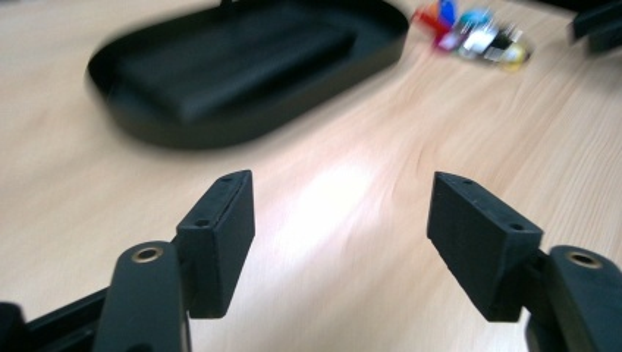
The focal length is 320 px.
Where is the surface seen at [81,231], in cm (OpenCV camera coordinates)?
(-12.2, 2.9, 16.8)

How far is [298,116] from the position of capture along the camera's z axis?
23.7 cm

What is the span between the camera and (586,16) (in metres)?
0.323

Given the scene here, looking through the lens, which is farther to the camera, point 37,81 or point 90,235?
point 37,81

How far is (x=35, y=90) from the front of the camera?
24.6 cm

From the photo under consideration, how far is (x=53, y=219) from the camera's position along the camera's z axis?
17.1cm

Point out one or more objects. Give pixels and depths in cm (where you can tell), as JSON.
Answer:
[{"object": "black oval tray", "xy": [250, 66], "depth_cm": 25.3}, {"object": "metal ring", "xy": [473, 34]}]

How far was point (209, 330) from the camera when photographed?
140 mm

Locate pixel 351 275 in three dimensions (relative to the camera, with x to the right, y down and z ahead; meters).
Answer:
(0.020, 0.050, 0.161)

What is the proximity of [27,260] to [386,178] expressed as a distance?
0.655ft

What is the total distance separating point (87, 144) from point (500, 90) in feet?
1.103

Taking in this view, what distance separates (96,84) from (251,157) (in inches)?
4.67

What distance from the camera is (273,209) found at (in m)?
0.186

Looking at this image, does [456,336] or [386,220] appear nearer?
[456,336]

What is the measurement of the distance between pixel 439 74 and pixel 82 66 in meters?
0.321

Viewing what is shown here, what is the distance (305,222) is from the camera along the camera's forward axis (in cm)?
18.1

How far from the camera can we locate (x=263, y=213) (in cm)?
18.3

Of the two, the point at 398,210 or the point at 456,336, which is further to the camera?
the point at 398,210
